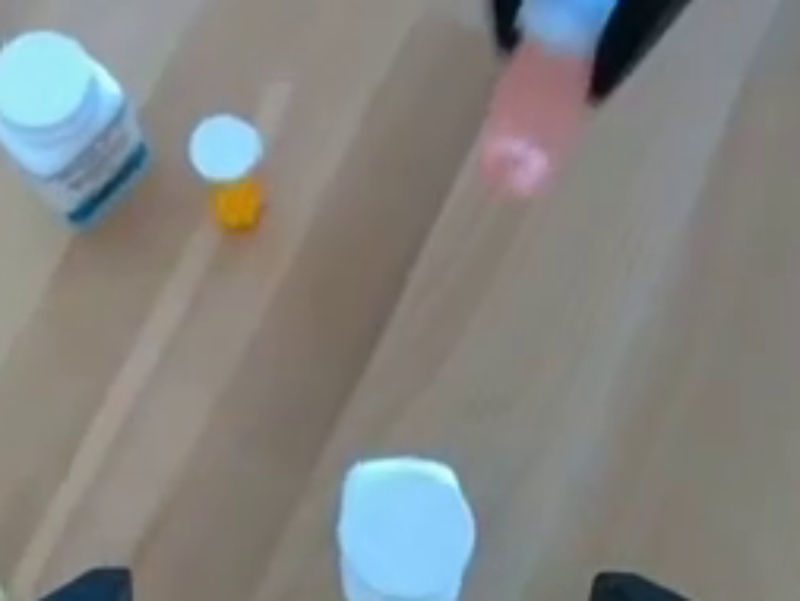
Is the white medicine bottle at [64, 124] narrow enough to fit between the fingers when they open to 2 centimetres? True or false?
false
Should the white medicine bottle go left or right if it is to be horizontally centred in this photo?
right
